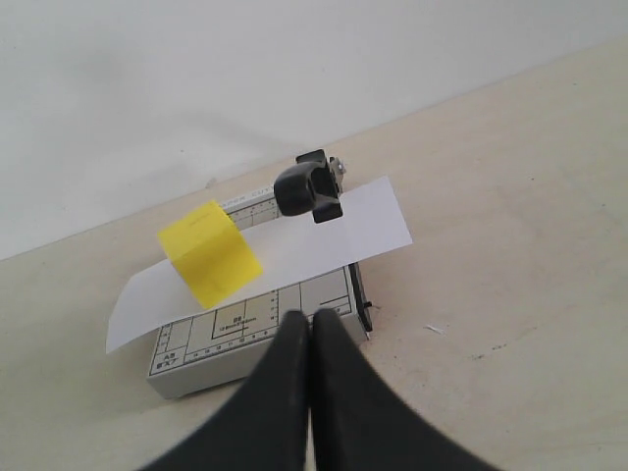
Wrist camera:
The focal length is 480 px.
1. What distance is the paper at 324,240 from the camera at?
17.3 inches.
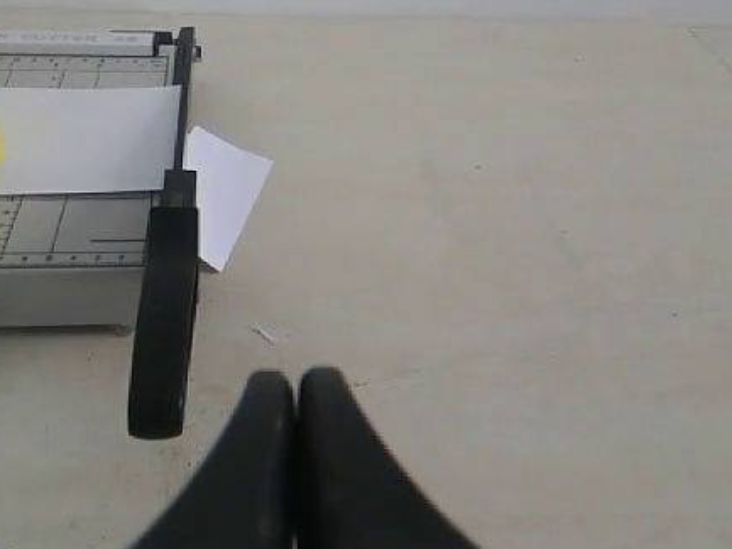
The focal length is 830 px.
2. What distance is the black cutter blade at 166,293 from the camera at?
11.1 inches.
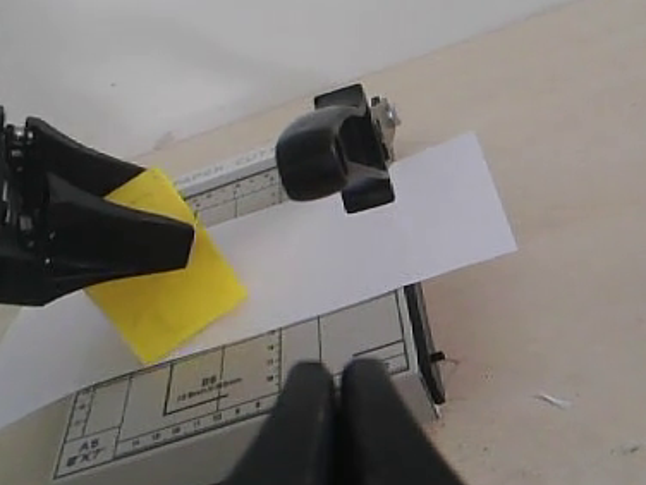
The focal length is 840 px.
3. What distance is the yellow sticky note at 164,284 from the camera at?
16.2 inches.
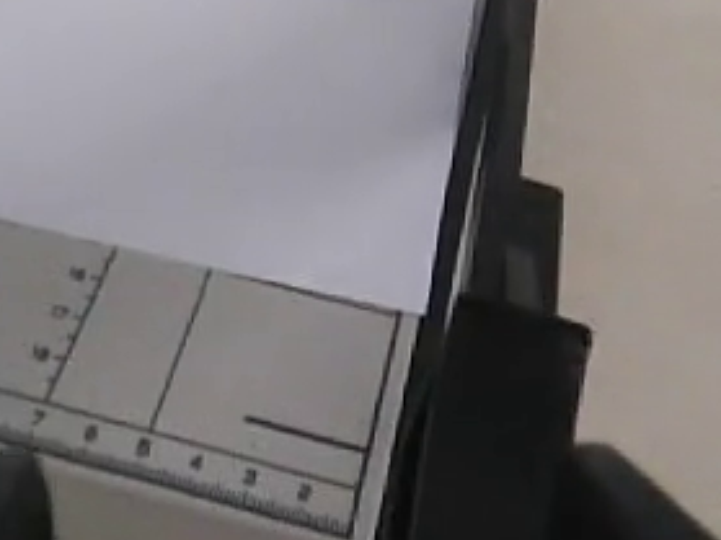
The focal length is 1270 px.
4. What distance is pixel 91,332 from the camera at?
9.7 inches.
